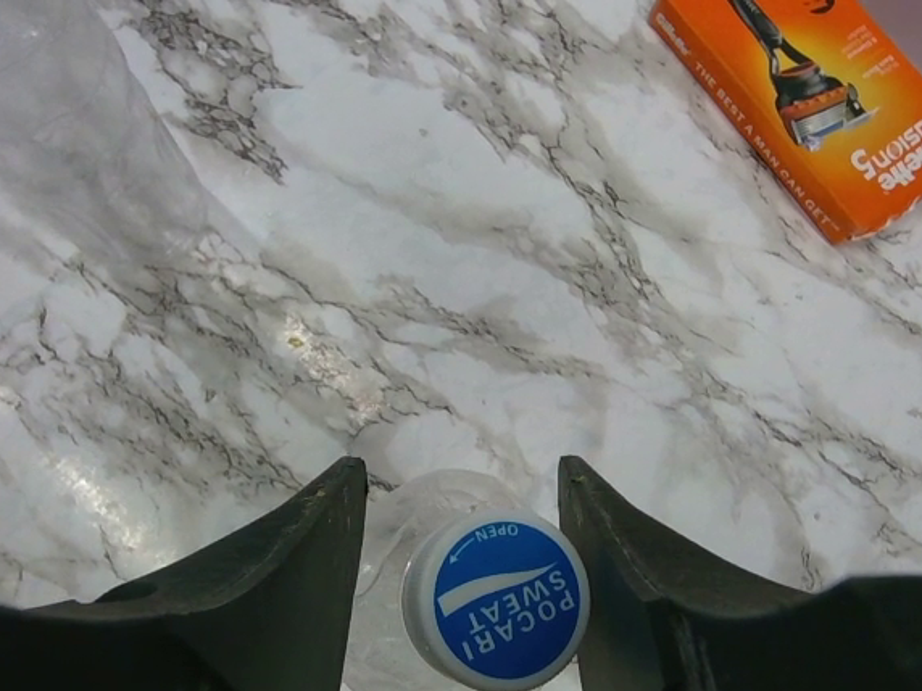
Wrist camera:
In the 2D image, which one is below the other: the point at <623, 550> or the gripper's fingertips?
the point at <623, 550>
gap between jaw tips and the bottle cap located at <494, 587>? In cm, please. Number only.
4.8
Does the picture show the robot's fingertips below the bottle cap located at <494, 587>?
no
